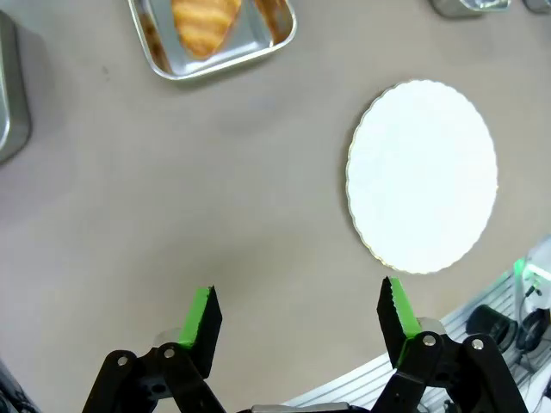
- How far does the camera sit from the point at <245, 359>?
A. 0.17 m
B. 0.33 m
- B
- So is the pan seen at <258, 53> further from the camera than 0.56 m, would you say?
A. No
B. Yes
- A
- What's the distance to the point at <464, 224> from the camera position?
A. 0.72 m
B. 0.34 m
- B
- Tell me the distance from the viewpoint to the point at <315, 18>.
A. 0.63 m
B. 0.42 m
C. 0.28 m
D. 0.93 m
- C
